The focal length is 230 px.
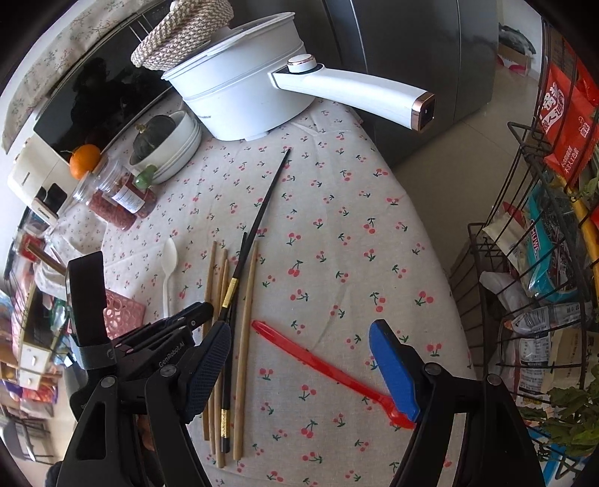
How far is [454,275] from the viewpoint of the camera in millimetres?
377

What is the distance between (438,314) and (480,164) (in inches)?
27.21

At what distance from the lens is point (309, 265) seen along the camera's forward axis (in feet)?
0.742

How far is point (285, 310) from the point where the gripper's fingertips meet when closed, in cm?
8.8

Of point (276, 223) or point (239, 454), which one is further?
point (276, 223)

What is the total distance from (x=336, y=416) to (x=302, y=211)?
0.210 metres

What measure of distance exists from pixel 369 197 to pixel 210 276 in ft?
0.662

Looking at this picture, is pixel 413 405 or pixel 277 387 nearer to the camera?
pixel 413 405

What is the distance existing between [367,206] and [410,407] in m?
0.204

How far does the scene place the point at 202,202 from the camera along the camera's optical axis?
0.316m

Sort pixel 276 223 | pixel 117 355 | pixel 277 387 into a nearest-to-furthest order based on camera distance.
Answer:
pixel 117 355 → pixel 277 387 → pixel 276 223

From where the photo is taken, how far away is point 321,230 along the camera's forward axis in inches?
9.34

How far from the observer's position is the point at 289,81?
0.220 metres

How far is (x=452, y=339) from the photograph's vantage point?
0.512ft

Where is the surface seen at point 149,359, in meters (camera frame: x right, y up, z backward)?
(-0.100, -0.063, -0.118)

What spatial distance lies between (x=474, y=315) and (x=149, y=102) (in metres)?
0.790

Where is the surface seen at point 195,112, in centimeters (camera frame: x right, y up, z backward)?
(-17.5, 24.9, -29.2)

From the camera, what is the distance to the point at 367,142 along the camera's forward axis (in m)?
0.270

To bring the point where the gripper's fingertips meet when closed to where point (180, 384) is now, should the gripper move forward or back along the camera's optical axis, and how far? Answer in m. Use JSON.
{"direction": "back", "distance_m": 0.061}

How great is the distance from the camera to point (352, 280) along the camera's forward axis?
0.207 m

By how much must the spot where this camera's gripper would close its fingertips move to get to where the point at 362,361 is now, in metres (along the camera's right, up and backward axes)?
(0.050, -0.044, -0.046)

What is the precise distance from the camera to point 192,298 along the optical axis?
0.256 metres

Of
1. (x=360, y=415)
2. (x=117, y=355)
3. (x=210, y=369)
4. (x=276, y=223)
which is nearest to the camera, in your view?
(x=210, y=369)

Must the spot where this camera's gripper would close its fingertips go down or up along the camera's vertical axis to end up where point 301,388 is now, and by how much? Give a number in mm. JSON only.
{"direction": "down", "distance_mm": 72}

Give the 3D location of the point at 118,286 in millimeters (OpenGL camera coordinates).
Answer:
(-324, -40, -315)

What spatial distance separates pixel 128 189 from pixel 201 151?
157mm

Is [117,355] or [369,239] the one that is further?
[369,239]
